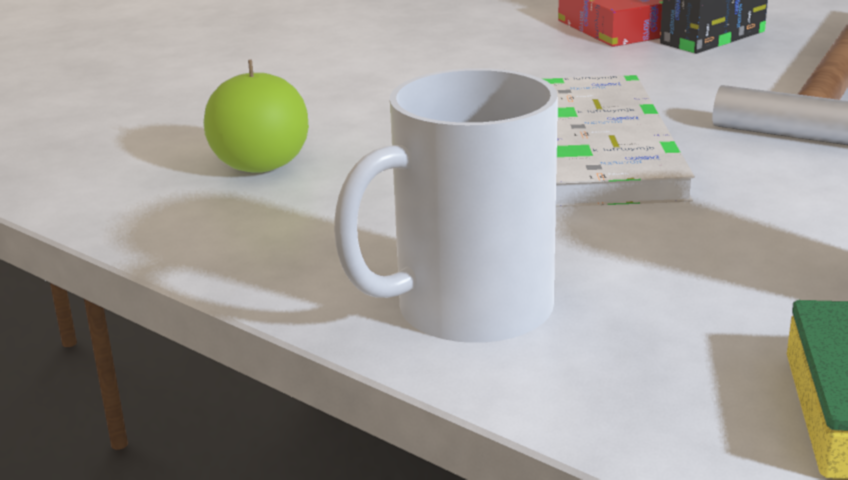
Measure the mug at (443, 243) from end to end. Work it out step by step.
Actual size ~ 12.5 cm
Opposite edges: (442, 338), (447, 70)
Size in the image = sqrt((447 - 442)**2 + (338 - 70)**2) = 268 px
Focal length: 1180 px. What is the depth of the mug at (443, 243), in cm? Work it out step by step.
Depth = focal length * actual size / size in the image = 1180 * 12.5 / 268 = 55.0 cm
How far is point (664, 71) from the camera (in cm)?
86.5
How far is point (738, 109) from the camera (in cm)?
74.1
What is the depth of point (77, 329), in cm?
235.0
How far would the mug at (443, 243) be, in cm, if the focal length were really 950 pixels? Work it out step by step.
Depth = focal length * actual size / size in the image = 950 * 12.5 / 268 = 44.3 cm
